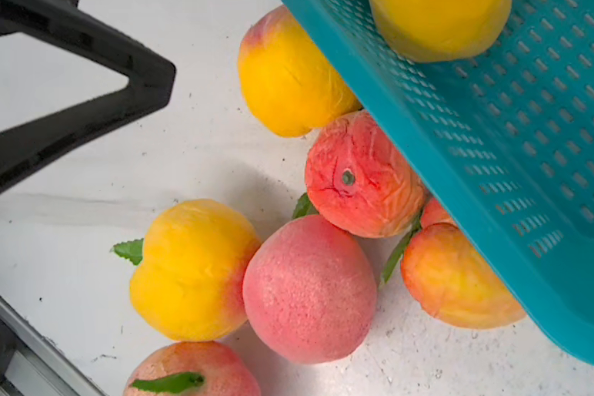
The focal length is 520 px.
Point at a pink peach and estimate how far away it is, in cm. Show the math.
Pixel: (310, 287)
Edge pixels: (256, 254), (367, 332)
Size in pixels = sqrt((367 - 256)^2 + (332 - 254)^2) = 136 px
Physical size ≈ 7.1 cm
Depth = focal length * physical size / size in pixels = 520 * 7.1 / 136 = 27.1 cm
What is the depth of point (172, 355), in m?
0.302
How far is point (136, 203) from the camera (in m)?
0.395
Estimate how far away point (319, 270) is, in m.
0.269
